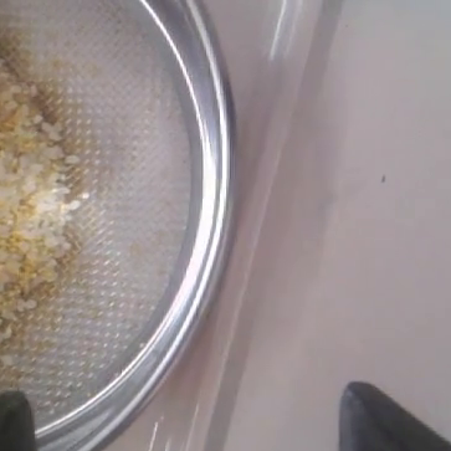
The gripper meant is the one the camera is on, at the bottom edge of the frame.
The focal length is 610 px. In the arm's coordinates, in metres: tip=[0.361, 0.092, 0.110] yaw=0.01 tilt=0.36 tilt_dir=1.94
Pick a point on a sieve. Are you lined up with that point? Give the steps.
Sieve: pixel (124, 71)
Where the gripper would land: (209, 365)
Error right in the image ≈ -0.030 m
Error up in the image ≈ 0.100 m
Image right, in the arm's axes = (cos(yaw), sin(yaw)) = (cos(0.01), sin(0.01)) = (1.000, 0.010)
Image up, in the arm's axes = (-sin(yaw), cos(yaw)) = (-0.010, 1.000)
Move = error right · image right + error up · image up = -0.030 · (1.000, 0.010) + 0.100 · (-0.010, 1.000) = (-0.031, 0.100) m
New position = tip + move = (0.361, 0.092) + (-0.031, 0.100) = (0.330, 0.192) m
Distance to move = √((-0.031)² + 0.100²) = 0.105 m
Lined up (within 0.02 m)? 0.105 ≥ 0.02, so no
